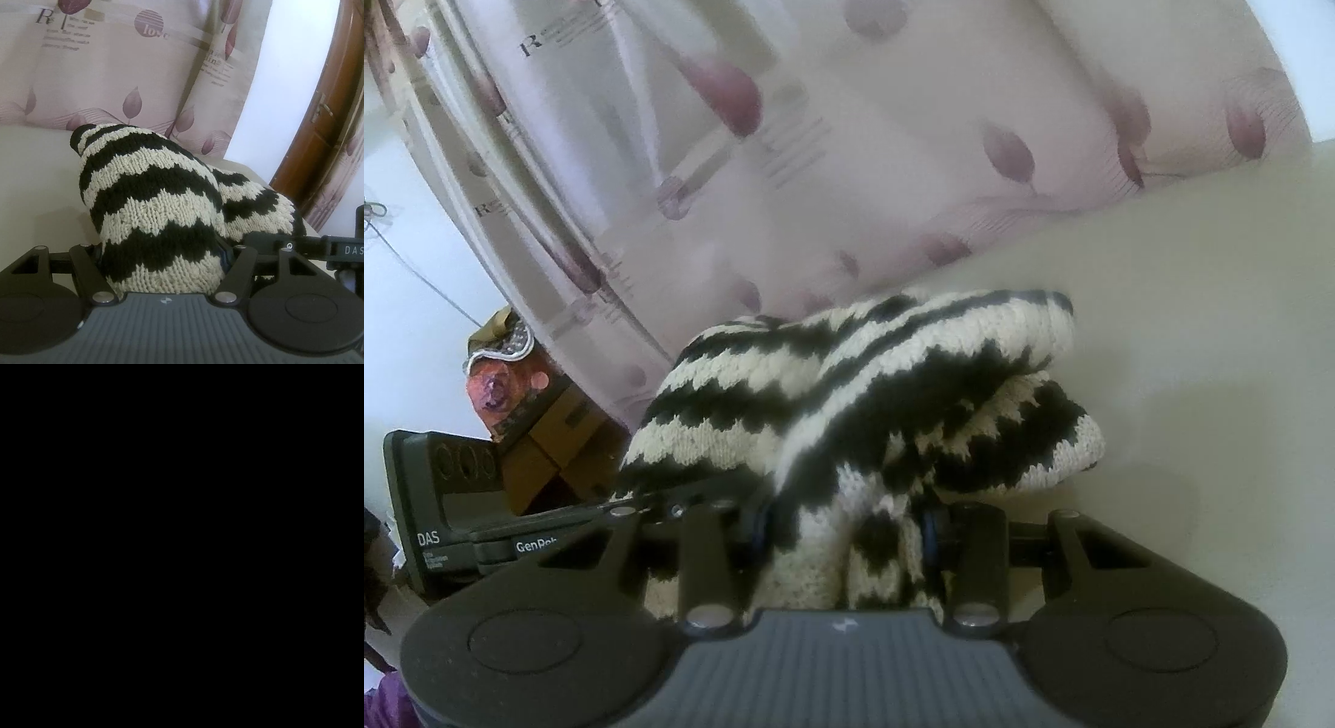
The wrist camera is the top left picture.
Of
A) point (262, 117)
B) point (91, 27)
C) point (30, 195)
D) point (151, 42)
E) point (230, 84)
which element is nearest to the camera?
point (30, 195)

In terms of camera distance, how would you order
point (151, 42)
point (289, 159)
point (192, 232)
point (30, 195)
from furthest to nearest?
point (289, 159), point (151, 42), point (30, 195), point (192, 232)

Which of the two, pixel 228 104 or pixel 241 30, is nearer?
pixel 241 30

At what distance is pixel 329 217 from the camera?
1.384m

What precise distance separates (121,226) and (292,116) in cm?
95.7

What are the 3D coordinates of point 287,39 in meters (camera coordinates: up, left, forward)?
(0.538, -0.412, 0.582)

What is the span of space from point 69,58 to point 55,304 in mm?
473

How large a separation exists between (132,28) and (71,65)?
0.168m

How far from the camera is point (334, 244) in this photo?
12.1 centimetres

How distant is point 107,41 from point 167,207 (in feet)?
1.533

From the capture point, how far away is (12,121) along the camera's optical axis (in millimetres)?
377

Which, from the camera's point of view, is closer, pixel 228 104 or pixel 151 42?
pixel 151 42

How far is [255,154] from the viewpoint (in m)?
0.856

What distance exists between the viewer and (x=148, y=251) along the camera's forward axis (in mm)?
83

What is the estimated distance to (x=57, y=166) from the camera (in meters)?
0.323

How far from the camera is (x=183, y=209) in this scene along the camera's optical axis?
0.319ft

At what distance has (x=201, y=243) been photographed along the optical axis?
90 mm

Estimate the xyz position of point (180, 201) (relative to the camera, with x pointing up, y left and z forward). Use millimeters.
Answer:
(-9, 1, 100)

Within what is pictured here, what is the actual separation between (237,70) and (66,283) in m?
0.657

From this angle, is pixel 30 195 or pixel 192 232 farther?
pixel 30 195

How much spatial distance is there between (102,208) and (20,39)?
1.628ft

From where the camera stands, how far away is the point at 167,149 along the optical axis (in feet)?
0.414

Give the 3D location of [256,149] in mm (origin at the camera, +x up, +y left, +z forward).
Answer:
(139, -317, 842)
